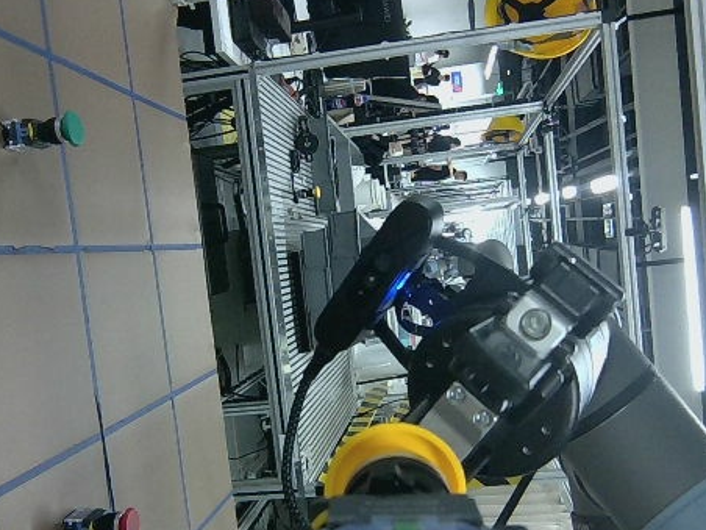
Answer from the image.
Operator: Which of the spot at pixel [655, 496] and the spot at pixel [144, 128] is the camera farther from? Tell me briefly.
Robot: the spot at pixel [144, 128]
Operator: Give the depth of the spot at pixel [597, 282] relative to the camera. Tell me briefly.
Robot: About 280 millimetres from the camera.
Operator: Work out how far the spot at pixel [46, 507] is from the camera's viewpoint. Tell me briefly.
Robot: 760 millimetres or so.
Operator: distance between the spot at pixel [46, 507] and the spot at pixel [144, 128]? Tell me briefly.
Robot: Close to 592 millimetres.
Operator: Give me the depth of the spot at pixel [516, 366]. Tell me briefly.
Robot: Depth: 261 millimetres.
Operator: I want to know how far the spot at pixel [167, 307] is from the camera. Answer in a sentence.
Robot: It's 1145 millimetres away.
Operator: need distance the spot at pixel [167, 307] to the spot at pixel [516, 366]
Answer in a sentence.
Robot: They're about 951 millimetres apart.
